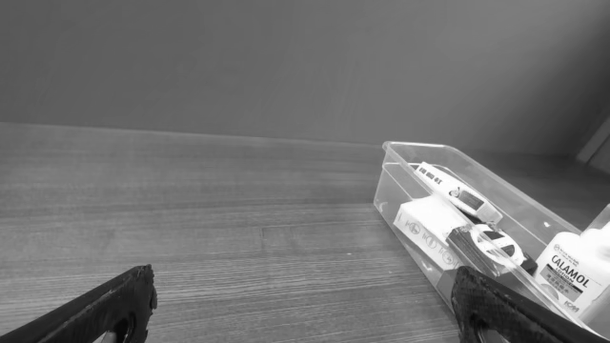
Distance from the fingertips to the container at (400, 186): 33.7 cm.
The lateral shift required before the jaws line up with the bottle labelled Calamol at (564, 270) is 25.0 cm right.
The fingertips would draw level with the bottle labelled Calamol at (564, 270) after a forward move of 15.3 cm.
